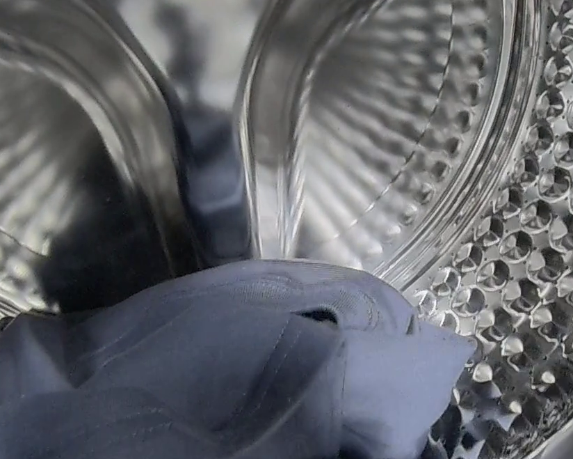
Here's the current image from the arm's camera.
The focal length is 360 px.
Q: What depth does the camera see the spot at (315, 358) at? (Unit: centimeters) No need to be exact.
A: 11 cm
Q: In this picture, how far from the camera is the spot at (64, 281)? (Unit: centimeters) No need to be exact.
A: 25 cm
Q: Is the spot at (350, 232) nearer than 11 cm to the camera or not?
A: No
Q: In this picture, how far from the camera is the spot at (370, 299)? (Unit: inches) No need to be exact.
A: 6 in
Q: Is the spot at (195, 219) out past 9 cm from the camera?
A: Yes
